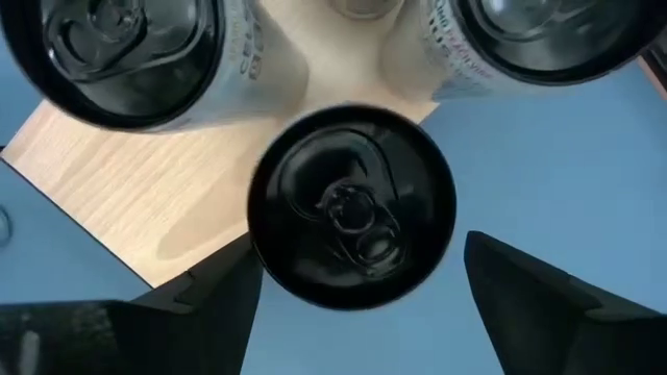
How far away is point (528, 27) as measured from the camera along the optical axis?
0.073 m

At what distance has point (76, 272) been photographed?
317mm

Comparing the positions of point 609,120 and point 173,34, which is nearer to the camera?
point 173,34

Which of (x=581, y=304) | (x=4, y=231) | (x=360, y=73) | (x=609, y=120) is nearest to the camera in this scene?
(x=581, y=304)

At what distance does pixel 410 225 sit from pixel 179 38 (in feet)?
0.265

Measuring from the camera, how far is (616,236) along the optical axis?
300 millimetres

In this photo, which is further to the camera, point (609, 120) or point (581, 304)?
point (609, 120)

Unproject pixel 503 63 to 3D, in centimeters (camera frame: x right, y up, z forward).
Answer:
(3.7, 2.8, 7.5)

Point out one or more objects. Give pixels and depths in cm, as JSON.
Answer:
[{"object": "shelf", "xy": [137, 198], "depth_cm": 25.5}]

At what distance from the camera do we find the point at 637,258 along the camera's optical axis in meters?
0.305

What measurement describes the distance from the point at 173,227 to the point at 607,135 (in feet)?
1.175

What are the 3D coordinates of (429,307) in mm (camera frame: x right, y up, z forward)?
(89, -112, 319)

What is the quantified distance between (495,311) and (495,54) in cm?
6.4

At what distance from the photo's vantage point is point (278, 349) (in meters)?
0.334

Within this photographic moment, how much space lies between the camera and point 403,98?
0.735 feet

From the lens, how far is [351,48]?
222mm

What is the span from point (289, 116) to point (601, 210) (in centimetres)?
28.1

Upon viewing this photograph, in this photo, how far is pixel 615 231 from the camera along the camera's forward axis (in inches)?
11.76
